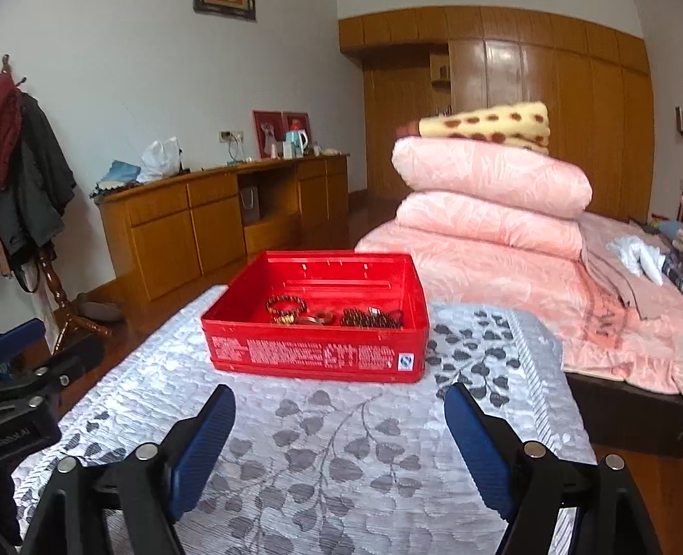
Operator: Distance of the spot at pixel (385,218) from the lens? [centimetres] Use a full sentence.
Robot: The distance from the camera to the spot at pixel (385,218) is 307.6 cm.
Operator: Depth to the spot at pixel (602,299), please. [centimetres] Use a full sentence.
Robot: In this image, the depth of the spot at pixel (602,299) is roughly 58.6 cm.
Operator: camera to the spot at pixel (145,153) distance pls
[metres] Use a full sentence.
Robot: The spot at pixel (145,153) is at a depth of 1.384 m.
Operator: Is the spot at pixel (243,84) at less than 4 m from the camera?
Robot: Yes.
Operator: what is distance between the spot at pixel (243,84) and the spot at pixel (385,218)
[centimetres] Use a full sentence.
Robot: The spot at pixel (243,84) and the spot at pixel (385,218) sit about 186.1 cm from each other.
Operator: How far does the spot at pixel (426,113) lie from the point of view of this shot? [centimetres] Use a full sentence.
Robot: The spot at pixel (426,113) appears at a camera distance of 345.0 cm.
